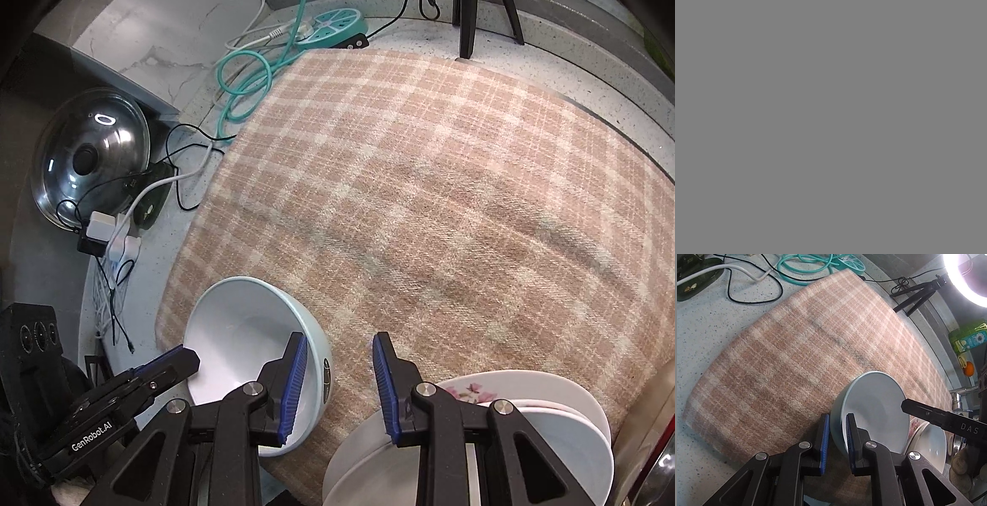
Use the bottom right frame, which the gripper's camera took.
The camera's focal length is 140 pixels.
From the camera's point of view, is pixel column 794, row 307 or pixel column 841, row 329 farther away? pixel column 841, row 329
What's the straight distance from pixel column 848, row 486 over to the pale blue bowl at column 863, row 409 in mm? 120
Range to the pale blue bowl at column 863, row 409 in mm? 176
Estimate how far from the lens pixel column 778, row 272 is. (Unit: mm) 218
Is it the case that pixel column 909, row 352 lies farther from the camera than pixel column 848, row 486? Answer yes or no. Yes
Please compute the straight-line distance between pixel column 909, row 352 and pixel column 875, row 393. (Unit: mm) 207
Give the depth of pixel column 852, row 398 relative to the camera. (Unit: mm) 168
